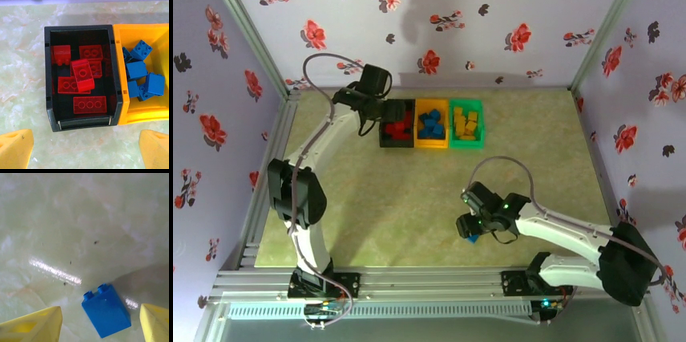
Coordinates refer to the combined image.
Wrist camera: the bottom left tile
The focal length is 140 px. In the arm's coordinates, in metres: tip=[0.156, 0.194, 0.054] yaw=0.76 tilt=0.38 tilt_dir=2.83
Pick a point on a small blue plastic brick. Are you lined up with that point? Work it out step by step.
Small blue plastic brick: at (106, 316)
Where the gripper would land: (106, 296)
Error right in the picture ≈ 0.000 m
Error up in the picture ≈ -0.019 m
Picture right, in the arm's axes = (cos(yaw), sin(yaw)) = (cos(0.76), sin(0.76)) = (0.725, 0.689)
Picture up, in the arm's axes = (-sin(yaw), cos(yaw)) = (-0.689, 0.725)
Move = error right * picture right + error up * picture up = 0.000 * (0.725, 0.689) + (-0.019) * (-0.689, 0.725) = (0.013, -0.014) m
New position = tip + move = (0.156, 0.194) + (0.013, -0.014) = (0.169, 0.180) m
Length of the move = sqrt(0.013^2 + (-0.014)^2) = 0.019 m
Lined up (within 0.02 m)? 0.019 < 0.02, so yes
